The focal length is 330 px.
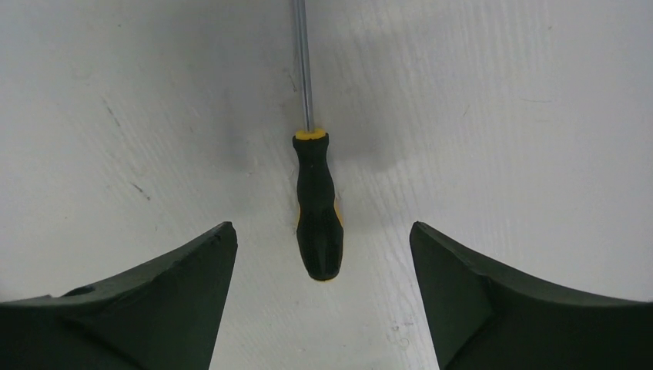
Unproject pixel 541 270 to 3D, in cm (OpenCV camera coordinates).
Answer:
(14.2, 5.4, 21.7)

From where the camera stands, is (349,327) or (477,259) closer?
(477,259)

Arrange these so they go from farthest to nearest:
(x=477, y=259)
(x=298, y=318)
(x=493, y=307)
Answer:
(x=298, y=318)
(x=477, y=259)
(x=493, y=307)

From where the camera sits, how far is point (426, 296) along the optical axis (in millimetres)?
125

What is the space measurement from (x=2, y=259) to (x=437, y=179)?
0.254 meters

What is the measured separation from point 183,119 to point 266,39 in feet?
0.179

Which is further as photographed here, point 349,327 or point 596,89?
point 349,327

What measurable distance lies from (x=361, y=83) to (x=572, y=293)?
11.7 cm

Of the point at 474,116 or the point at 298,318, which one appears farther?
the point at 298,318

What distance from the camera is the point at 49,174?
0.553ft

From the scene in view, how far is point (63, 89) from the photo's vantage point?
5.90 inches

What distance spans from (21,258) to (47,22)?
0.452 ft

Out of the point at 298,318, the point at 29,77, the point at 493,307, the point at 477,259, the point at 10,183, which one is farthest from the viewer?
the point at 298,318

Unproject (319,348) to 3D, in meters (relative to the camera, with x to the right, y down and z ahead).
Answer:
(-0.006, 0.117, 0.243)

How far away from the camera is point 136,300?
0.070 metres

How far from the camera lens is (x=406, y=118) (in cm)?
16.5

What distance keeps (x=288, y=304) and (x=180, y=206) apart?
0.095 metres

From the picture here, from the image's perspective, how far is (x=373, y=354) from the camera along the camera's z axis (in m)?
0.250

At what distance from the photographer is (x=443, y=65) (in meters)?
0.154

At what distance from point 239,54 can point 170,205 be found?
0.089 metres

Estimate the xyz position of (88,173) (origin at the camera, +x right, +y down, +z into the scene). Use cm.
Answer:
(-12.3, -0.7, 16.9)

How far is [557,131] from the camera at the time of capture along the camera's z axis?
0.564 ft

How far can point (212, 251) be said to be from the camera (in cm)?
11.6
